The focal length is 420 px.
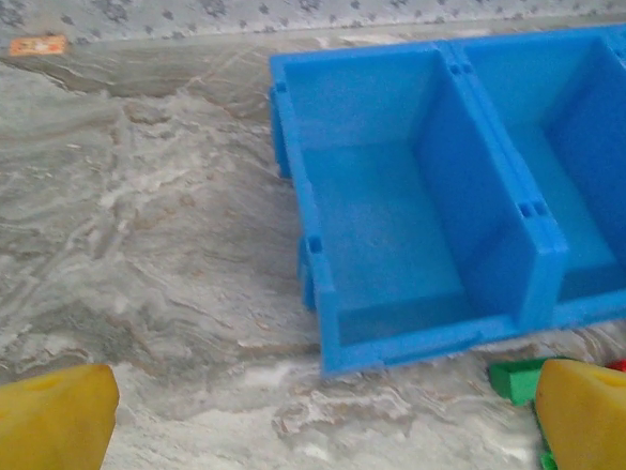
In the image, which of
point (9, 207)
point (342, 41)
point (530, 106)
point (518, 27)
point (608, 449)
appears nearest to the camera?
point (608, 449)

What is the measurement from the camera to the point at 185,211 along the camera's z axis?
393 mm

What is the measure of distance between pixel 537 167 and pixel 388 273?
0.677 feet

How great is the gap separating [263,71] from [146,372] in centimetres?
34.3

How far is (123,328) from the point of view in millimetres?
341

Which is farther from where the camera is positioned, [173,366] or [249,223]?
[249,223]

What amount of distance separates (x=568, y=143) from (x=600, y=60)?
8.3cm

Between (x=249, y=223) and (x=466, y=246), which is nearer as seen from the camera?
(x=466, y=246)

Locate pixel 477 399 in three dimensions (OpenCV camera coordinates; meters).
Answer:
(0.128, 0.128, 0.324)

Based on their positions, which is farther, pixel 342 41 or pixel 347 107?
pixel 342 41

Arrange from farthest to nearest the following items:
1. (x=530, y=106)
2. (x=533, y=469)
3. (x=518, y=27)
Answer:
(x=518, y=27)
(x=530, y=106)
(x=533, y=469)

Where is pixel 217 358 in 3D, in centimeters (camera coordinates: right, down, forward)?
(-7.5, 9.7, 33.2)

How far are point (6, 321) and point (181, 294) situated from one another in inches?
5.45

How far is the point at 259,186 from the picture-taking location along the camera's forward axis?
409mm

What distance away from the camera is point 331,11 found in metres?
0.53

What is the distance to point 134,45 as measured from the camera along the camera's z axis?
49.7 centimetres

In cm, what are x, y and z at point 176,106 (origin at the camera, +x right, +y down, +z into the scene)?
(-14.8, -13.9, 45.3)

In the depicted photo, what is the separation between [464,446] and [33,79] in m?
0.56

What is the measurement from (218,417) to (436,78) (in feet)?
1.08

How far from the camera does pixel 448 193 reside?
366mm

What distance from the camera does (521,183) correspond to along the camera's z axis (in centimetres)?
28.3

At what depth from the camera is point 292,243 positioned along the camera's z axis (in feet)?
1.25

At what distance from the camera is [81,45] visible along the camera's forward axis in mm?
493
